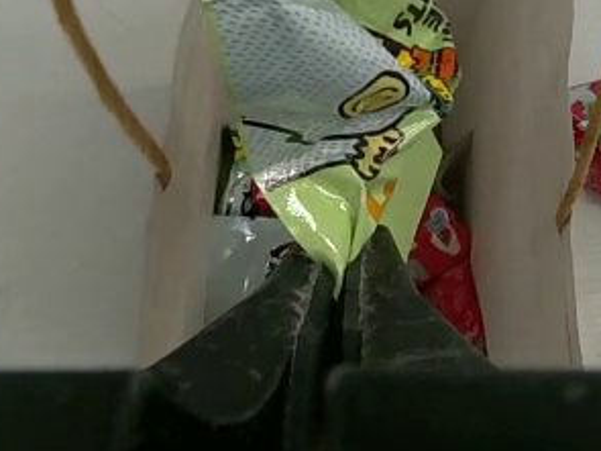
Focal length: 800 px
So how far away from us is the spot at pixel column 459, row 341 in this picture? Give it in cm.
9.0

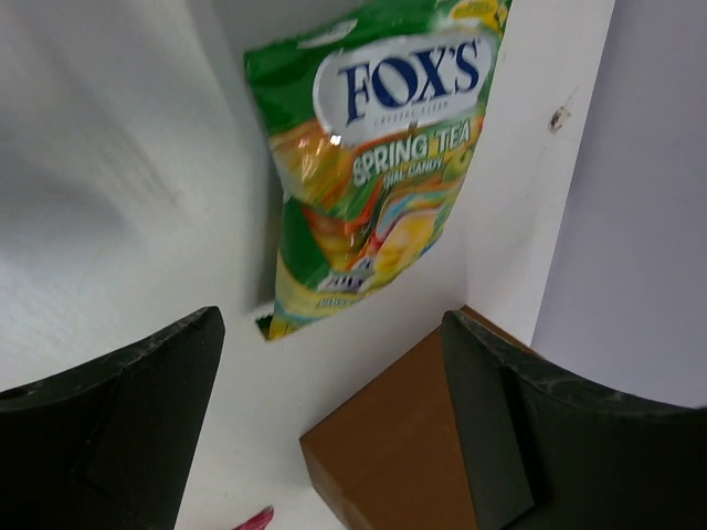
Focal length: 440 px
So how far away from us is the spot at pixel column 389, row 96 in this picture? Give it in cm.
16.6

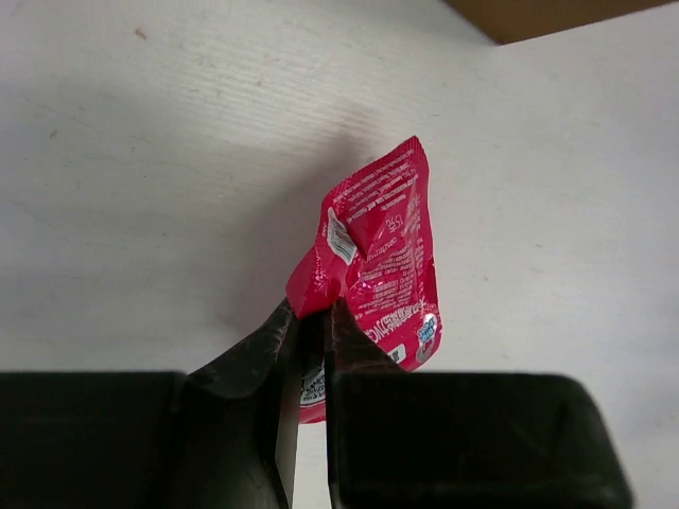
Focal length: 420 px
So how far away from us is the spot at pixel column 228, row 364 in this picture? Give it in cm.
8.5

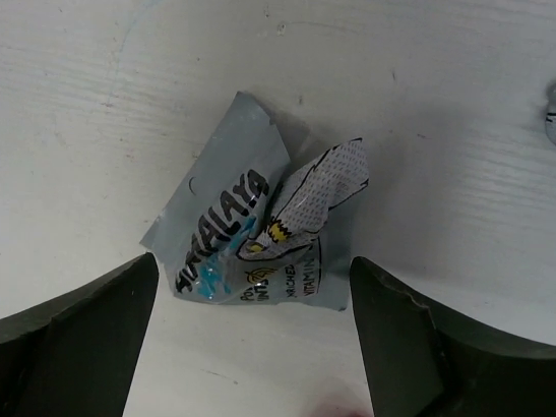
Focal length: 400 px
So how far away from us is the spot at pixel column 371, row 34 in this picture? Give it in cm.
11.9

